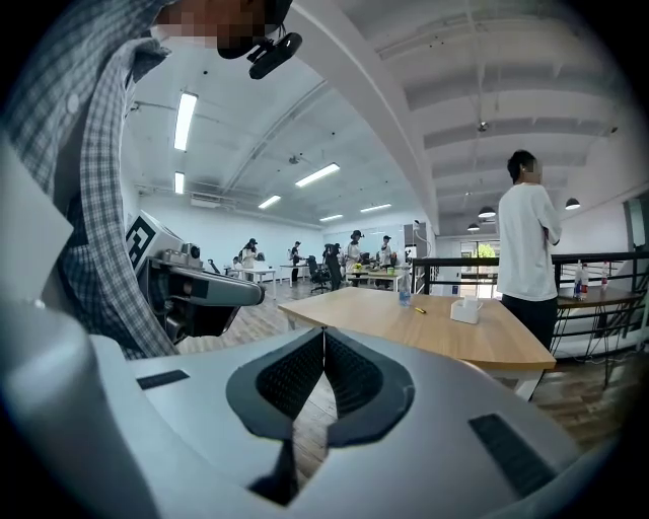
Of the spot at pixel (192, 346) and the spot at pixel (319, 133), the camera is closer to the spot at pixel (192, 346).
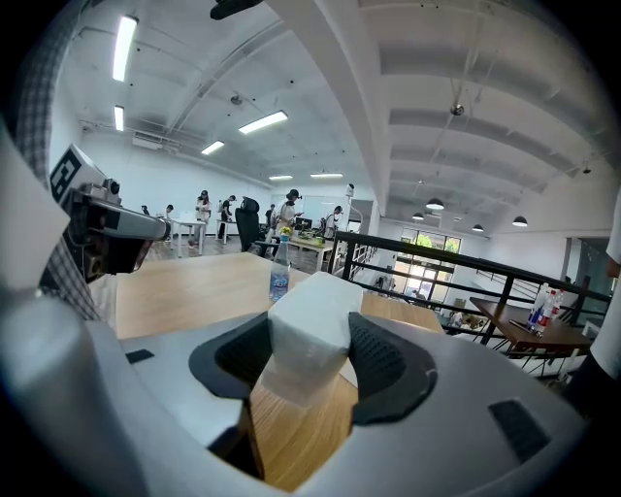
Of the spot at pixel (299, 245) and the spot at pixel (421, 236), the camera is closer to the spot at pixel (299, 245).
